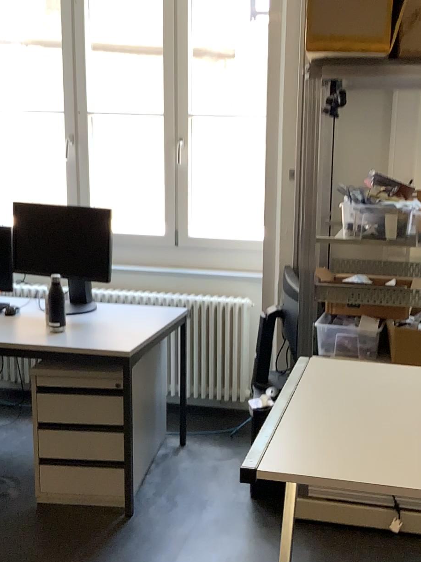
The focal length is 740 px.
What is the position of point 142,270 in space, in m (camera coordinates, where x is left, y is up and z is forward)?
(0.41, 0.06, 4.52)

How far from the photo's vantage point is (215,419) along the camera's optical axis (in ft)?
13.8

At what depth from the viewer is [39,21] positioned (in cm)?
449

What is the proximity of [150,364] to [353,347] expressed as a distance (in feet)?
3.76

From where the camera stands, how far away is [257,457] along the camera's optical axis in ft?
3.85

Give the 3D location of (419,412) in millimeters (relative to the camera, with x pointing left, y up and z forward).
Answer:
(-392, -247, 1362)

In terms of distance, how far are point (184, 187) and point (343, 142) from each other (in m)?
1.26

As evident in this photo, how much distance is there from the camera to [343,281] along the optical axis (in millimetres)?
3193

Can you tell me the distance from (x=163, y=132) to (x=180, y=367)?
1374mm

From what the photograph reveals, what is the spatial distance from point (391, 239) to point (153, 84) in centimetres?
208

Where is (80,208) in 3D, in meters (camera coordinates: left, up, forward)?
(0.65, 0.36, 3.73)

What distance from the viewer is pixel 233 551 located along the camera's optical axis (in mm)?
2883

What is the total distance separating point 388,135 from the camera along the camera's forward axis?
352 centimetres

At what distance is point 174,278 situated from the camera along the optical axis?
446 centimetres

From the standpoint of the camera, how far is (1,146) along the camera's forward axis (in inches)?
185

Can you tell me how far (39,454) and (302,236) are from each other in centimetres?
150

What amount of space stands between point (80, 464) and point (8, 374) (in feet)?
5.91

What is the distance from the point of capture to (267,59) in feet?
11.9
